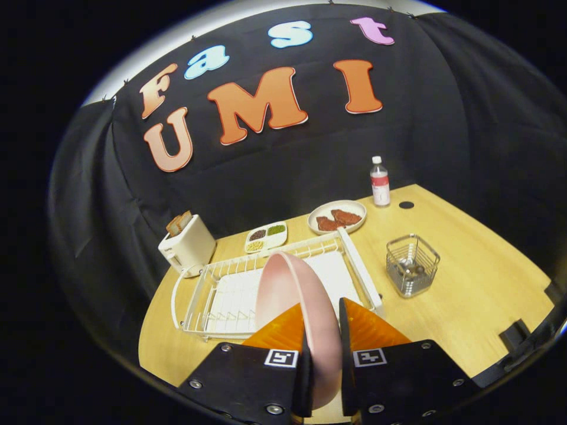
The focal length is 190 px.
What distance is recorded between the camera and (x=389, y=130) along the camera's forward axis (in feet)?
1.971

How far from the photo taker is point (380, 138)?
620mm

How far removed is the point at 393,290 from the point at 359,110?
679 mm

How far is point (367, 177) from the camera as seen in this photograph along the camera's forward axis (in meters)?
0.696

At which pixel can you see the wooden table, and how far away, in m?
(473, 295), 0.180 m

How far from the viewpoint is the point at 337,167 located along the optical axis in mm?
692

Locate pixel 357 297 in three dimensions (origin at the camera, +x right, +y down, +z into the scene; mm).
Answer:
(132, 186, 314)

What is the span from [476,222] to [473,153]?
1.614ft

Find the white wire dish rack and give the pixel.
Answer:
[219,295]

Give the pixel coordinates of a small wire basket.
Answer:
(412, 264)

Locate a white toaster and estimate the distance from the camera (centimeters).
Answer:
(188, 245), 54.9 centimeters

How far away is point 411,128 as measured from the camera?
22.85 inches

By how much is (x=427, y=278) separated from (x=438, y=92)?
84.9cm

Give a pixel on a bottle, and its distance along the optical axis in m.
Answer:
[380, 183], 0.537 m

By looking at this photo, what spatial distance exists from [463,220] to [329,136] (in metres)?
0.555

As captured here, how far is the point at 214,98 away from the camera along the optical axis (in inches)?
23.35

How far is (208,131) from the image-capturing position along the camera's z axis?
2.170ft

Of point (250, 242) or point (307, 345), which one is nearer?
point (307, 345)

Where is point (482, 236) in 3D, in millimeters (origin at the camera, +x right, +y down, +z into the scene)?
(478, 63, 280)

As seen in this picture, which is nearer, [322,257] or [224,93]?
[322,257]

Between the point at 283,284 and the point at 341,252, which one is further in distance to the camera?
the point at 341,252

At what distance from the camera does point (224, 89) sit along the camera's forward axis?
0.574 metres

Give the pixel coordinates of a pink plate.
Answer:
(296, 295)
